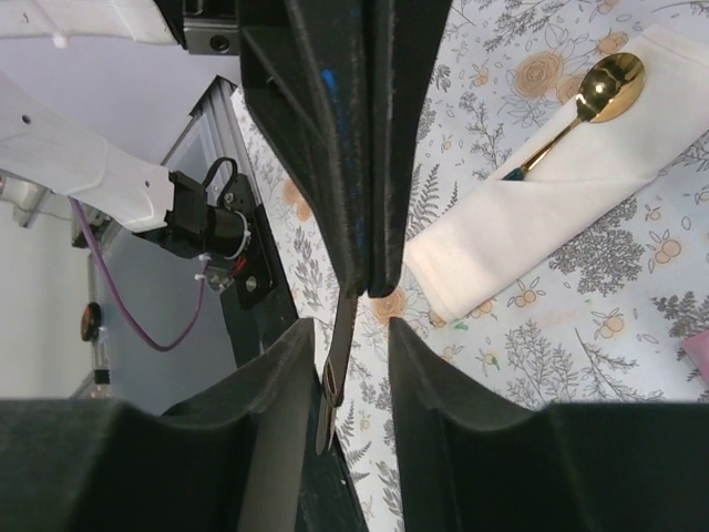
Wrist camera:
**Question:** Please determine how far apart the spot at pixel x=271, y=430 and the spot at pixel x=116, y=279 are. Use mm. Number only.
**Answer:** 940

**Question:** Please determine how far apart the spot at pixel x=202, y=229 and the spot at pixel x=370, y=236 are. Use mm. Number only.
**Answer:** 445

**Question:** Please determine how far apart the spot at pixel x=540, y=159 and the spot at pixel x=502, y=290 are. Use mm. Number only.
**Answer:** 106

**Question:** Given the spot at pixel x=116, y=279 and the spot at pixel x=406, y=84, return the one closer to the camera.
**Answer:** spot at pixel x=406, y=84

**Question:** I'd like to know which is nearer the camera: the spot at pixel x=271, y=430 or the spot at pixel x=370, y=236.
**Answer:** spot at pixel x=271, y=430

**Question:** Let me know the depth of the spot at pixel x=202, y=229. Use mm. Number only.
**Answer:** 508

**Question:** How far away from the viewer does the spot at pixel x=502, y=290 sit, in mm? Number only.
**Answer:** 349

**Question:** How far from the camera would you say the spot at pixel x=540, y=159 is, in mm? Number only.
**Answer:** 333

